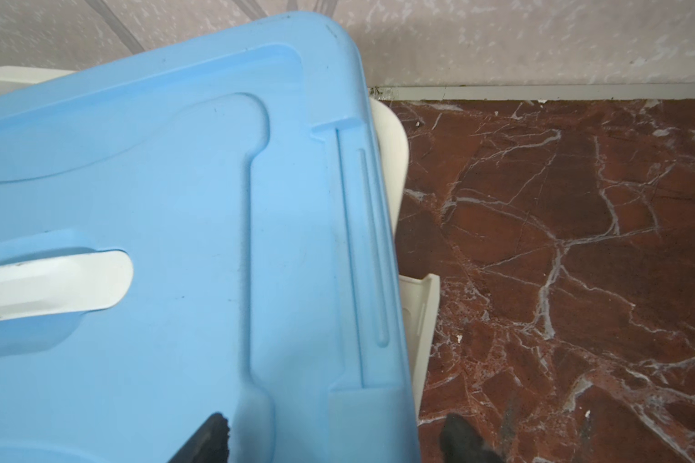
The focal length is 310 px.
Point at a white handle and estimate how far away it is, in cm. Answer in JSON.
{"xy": [79, 283], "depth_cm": 13.9}
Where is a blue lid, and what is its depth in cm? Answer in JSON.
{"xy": [195, 156], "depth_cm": 14.5}
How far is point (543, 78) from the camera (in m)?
0.341
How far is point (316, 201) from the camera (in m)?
0.123
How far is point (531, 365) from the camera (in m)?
0.254
